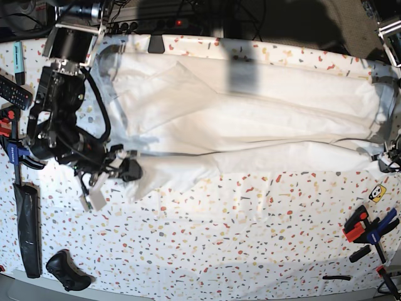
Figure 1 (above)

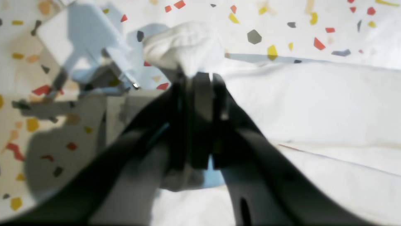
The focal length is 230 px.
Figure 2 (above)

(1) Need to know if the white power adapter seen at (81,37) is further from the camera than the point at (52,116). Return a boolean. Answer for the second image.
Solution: False
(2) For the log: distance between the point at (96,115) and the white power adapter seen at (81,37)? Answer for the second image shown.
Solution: 0.071 m.
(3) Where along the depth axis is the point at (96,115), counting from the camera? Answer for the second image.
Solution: 0.209 m.
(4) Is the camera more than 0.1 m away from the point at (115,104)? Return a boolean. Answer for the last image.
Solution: True
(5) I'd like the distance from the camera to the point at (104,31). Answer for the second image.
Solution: 0.177 m.
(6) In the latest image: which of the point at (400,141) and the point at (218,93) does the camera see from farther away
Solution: The point at (400,141).
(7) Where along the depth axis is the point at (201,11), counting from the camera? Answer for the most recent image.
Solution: 0.214 m.
